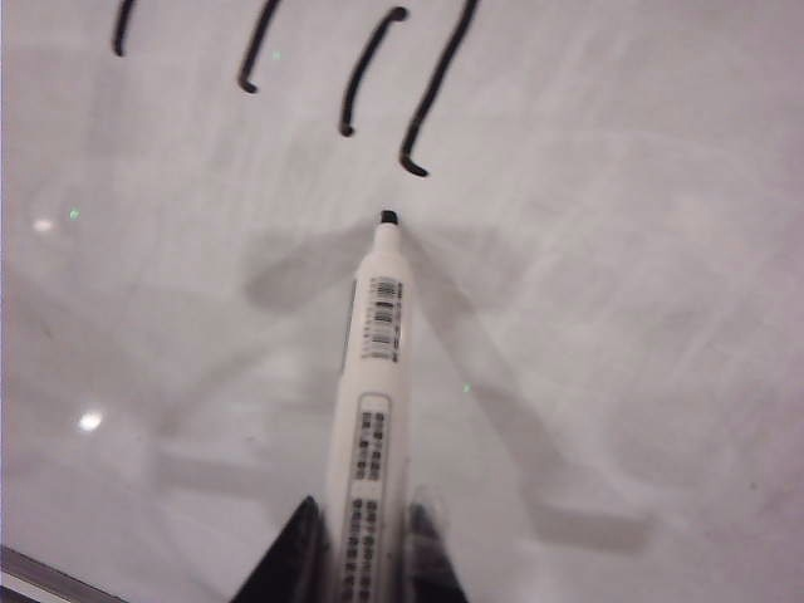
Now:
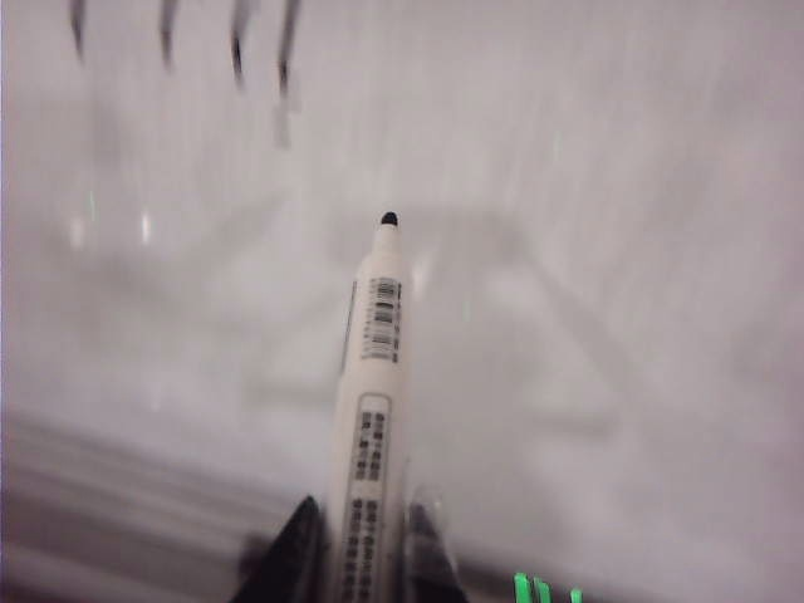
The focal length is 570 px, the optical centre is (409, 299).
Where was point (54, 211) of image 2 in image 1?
[31, 264]
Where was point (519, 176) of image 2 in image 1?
[708, 325]
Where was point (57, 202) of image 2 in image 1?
[36, 253]
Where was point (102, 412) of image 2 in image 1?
[48, 511]
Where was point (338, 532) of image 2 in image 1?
on the gripper
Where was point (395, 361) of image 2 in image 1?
moved
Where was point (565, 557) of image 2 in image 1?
out of view
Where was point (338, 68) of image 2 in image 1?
[486, 144]
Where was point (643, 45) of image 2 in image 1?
out of view
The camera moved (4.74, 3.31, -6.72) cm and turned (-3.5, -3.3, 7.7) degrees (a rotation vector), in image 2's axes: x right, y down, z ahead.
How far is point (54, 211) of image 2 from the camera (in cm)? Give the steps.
Match in image 1: (31, 264)
Lens distortion: small
Corrected for the turn = (31, 264) rotated by (3.5, 3.3, -7.7) degrees = (72, 278)
Disparity in y = 278 - 211 = 67 px
Pixels from centre = 278 - 299 = -21 px
Depth = (focal length * move down - pixels from centre * move ahead) / disparity = (570 * 3.31 - (-21) * (-6.72)) / 67 = (1886.7 - 141.12) / 67 = 1745.58 / 67 = 26.1 cm
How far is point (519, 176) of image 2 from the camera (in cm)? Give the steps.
Match in image 1: (708, 325)
Lens distortion: small
Corrected for the turn = (708, 325) rotated by (3.5, 3.3, -7.7) degrees = (750, 247)
Disparity in x = 750 - 519 = 231 px
Pixels from centre = 750 - 409 = 341 px
Depth = (focal length * move right - pixels from centre * move ahead) / disparity = (570 * 4.74 - 341 * (-6.72)) / 231 = (2701.8 - (-2291.52)) / 231 = 4993.32 / 231 = 21.6 cm
